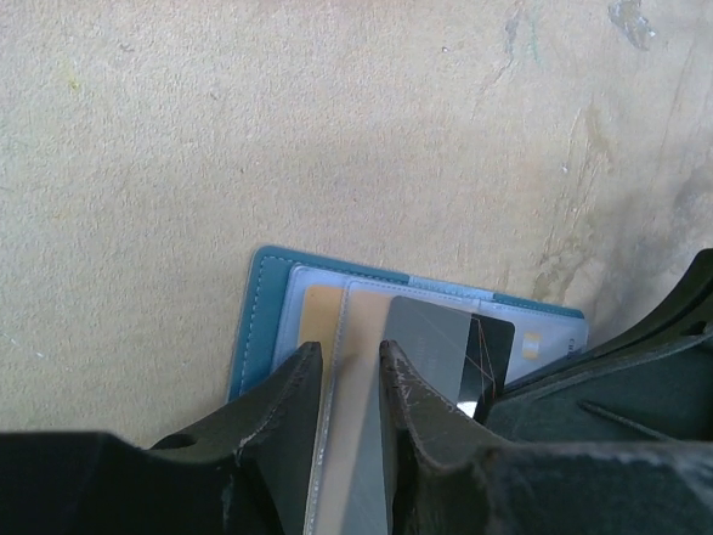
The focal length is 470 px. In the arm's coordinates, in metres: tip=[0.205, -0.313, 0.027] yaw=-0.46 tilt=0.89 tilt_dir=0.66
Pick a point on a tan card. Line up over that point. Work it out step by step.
Tan card: pixel (358, 325)
Where the gripper would land: (335, 347)
Gap right in the image ≈ 0.008 m
Gap up in the image ≈ 0.007 m
Image right, in the arm's axes = (cos(yaw), sin(yaw)) = (cos(-0.46), sin(-0.46)) = (0.896, -0.444)
Image up, in the arm's axes = (-sin(yaw), cos(yaw)) = (0.444, 0.896)
Move = gap right * image right + gap up * image up = 0.008 * (0.896, -0.444) + 0.007 * (0.444, 0.896) = (0.010, 0.003) m
Target = tip + move = (0.205, -0.313) + (0.010, 0.003) = (0.215, -0.310) m
Length of the move = sqrt(0.010^2 + 0.003^2) = 0.010 m
Lined up already (within 0.02 m)? 0.010 < 0.02, so yes
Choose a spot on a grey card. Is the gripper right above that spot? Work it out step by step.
Grey card: pixel (425, 343)
Where the gripper would land: (335, 347)
Gap right in the image ≈ 0.034 m
Gap up in the image ≈ -0.001 m
Image right, in the arm's axes = (cos(yaw), sin(yaw)) = (cos(-0.46), sin(-0.46)) = (0.896, -0.444)
Image up, in the arm's axes = (-sin(yaw), cos(yaw)) = (0.444, 0.896)
Move = gap right * image right + gap up * image up = 0.034 * (0.896, -0.444) + (-0.001) * (0.444, 0.896) = (0.030, -0.016) m
Target = tip + move = (0.205, -0.313) + (0.030, -0.016) = (0.235, -0.329) m
Length of the move = sqrt(0.030^2 + (-0.016)^2) = 0.034 m
Lined up (within 0.02 m)? 0.034 >= 0.02, so no
